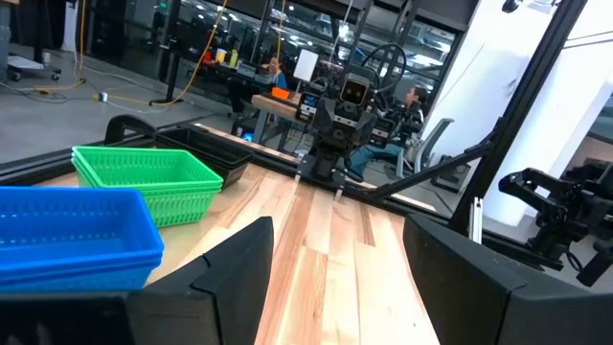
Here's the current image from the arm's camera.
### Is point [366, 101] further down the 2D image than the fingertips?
No.

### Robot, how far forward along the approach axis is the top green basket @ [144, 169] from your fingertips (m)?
Looks like 0.332 m.

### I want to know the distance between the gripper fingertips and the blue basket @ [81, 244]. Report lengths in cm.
My estimate: 32.6 cm.

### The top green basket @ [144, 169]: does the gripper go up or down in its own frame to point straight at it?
You'd move down.

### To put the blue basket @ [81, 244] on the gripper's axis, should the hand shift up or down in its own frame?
The gripper should go down.

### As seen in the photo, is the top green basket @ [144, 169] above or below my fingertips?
The top green basket @ [144, 169] appears above the fingertips in the photo.

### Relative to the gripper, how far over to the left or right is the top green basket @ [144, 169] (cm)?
25.4 cm left, approximately.

